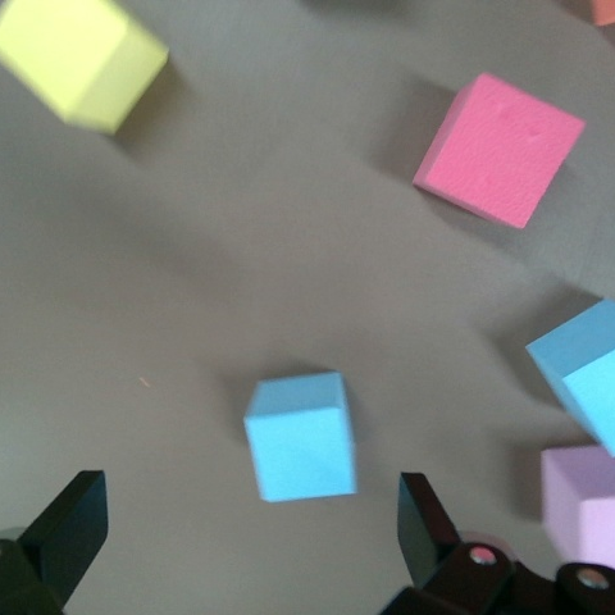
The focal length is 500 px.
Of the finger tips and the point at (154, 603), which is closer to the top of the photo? the finger tips
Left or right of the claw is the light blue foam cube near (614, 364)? right
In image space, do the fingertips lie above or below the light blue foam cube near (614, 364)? below
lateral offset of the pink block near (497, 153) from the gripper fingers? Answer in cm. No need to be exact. right by 12 centimetres
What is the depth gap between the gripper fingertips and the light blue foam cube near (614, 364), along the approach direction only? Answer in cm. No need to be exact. 11 centimetres
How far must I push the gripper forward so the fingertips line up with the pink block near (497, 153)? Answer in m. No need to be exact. 0.11 metres
